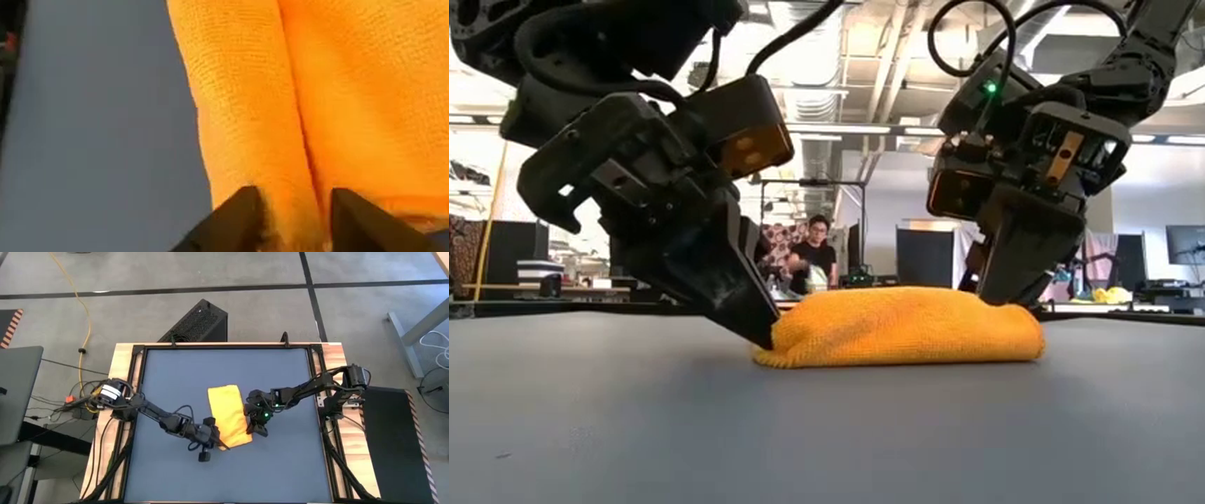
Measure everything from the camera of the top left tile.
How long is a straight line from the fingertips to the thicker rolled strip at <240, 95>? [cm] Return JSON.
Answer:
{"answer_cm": 4.0}
